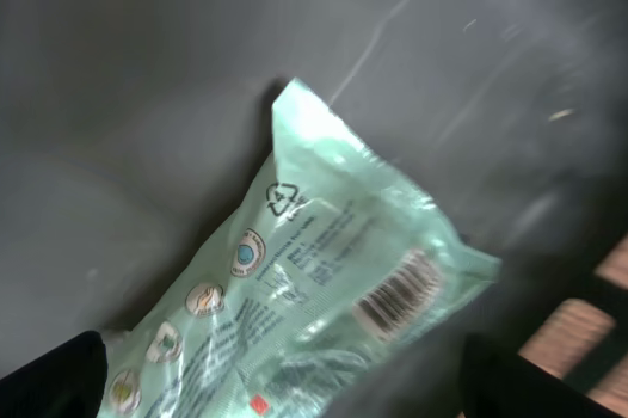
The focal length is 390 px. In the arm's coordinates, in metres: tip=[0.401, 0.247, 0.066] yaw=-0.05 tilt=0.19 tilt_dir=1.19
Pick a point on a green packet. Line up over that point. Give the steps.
Green packet: pixel (336, 268)
Spot straight below the gripper: (269, 310)
Gap right in the image: about 0.019 m
Gap up in the image: about 0.013 m
Image right, in the arm's axes = (cos(yaw), sin(yaw)) = (cos(-0.05), sin(-0.05)) = (0.999, -0.050)
Image up, in the arm's axes = (-sin(yaw), cos(yaw)) = (0.050, 0.999)
Move = gap right * image right + gap up * image up = 0.019 * (0.999, -0.050) + 0.013 * (0.050, 0.999) = (0.020, 0.012) m
Goal = tip + move = (0.401, 0.247) + (0.020, 0.012) = (0.421, 0.259) m
Length of the move = sqrt(0.020^2 + 0.012^2) = 0.023 m
Lined up to begin with (within 0.02 m)? 0.023 >= 0.02, so no
